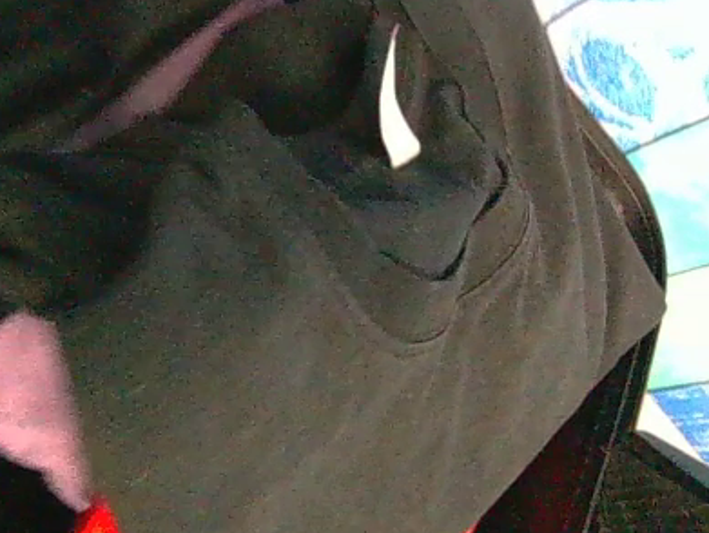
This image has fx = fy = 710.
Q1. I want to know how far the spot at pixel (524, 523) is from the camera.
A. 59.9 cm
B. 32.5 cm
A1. B.

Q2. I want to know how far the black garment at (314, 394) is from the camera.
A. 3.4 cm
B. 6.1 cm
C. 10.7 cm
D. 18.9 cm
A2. D.

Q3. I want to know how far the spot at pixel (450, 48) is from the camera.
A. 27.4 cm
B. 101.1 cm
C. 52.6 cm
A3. A.

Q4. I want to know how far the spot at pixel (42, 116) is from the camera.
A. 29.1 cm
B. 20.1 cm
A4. A.

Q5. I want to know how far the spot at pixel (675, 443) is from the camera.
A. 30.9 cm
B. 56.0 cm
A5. B.

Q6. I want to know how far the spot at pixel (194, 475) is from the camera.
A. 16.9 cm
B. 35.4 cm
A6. A.

